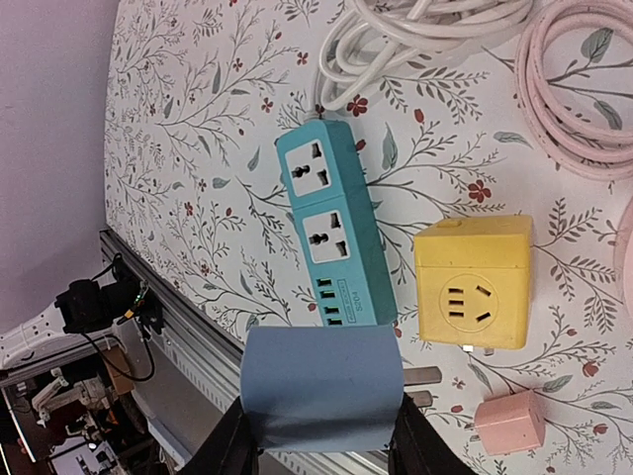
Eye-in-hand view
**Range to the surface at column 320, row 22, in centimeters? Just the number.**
23.3

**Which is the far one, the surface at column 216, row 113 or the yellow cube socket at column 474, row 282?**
surface at column 216, row 113

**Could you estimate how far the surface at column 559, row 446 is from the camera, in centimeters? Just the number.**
17.6

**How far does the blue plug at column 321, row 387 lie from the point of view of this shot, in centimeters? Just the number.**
8.0

